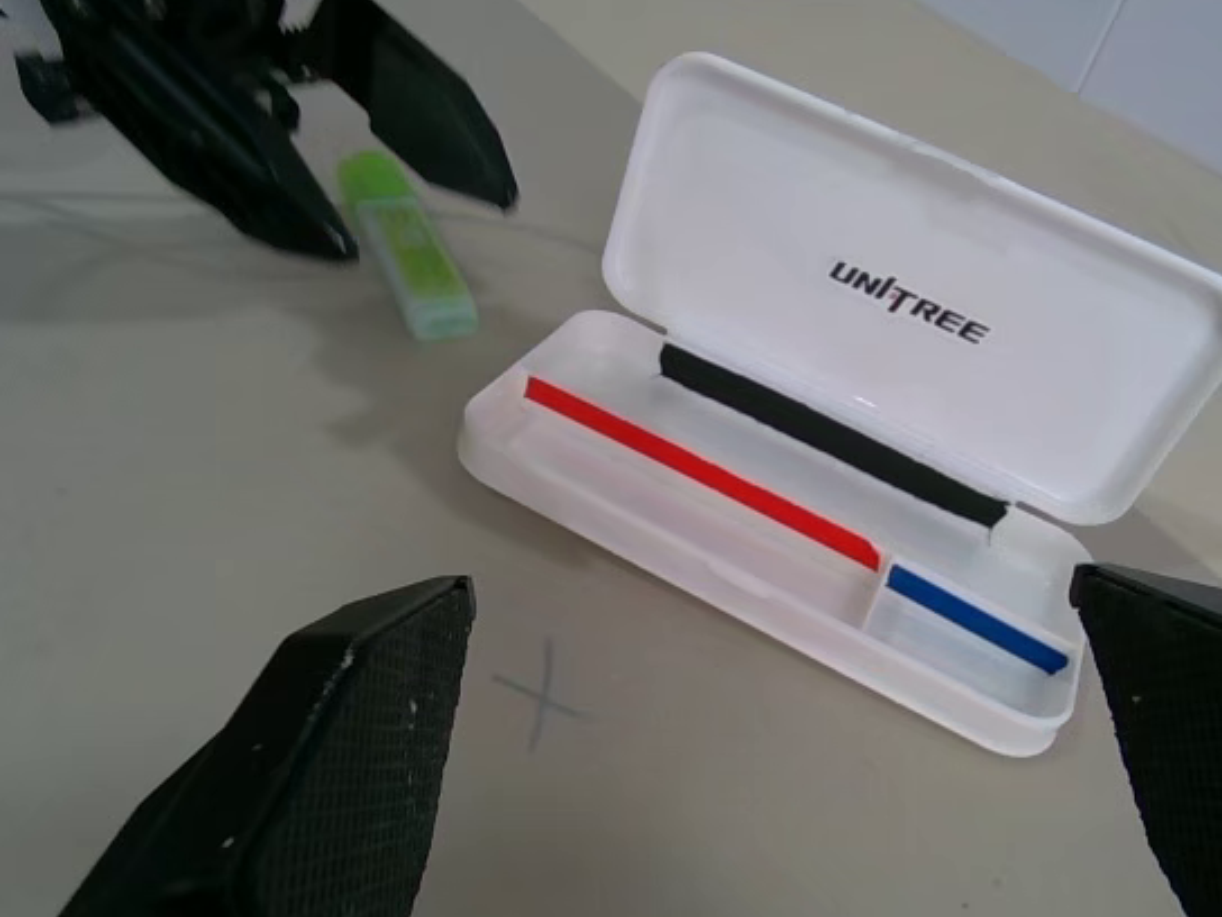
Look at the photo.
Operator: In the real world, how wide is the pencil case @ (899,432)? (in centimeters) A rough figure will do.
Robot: It's about 21 cm across.
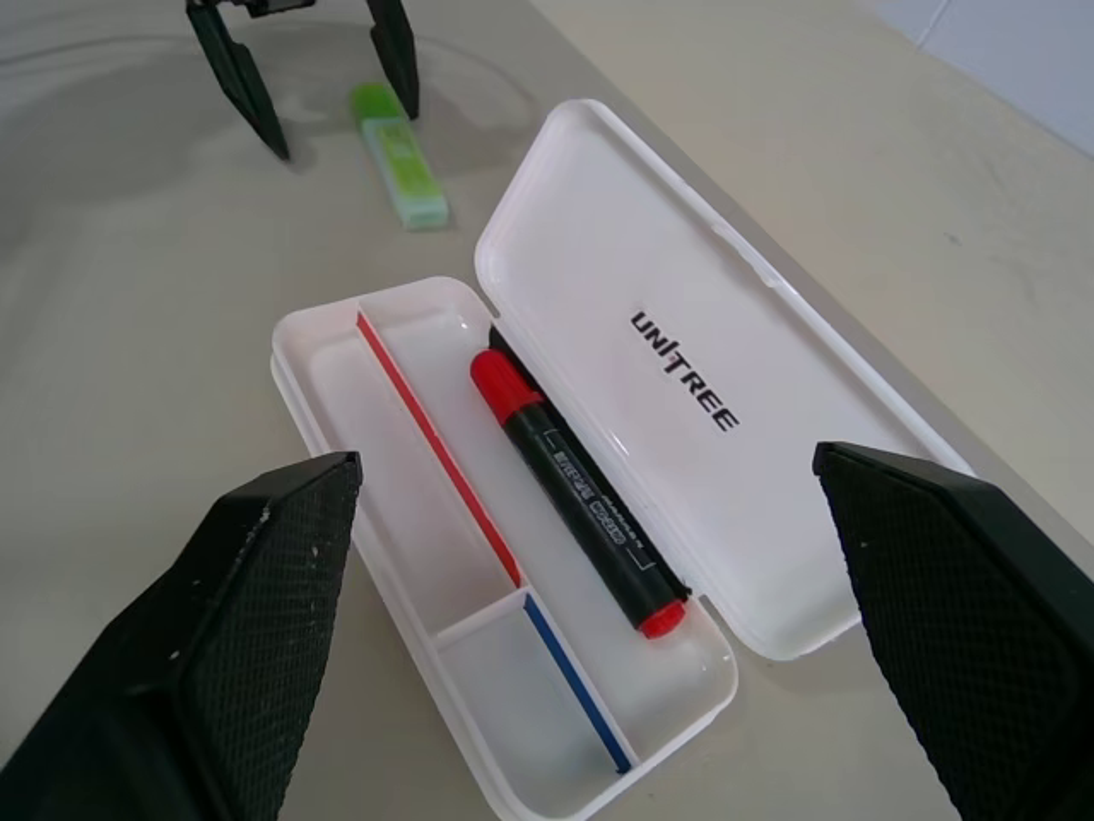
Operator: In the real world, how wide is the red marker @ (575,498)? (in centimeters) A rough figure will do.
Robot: It's about 2 cm across.
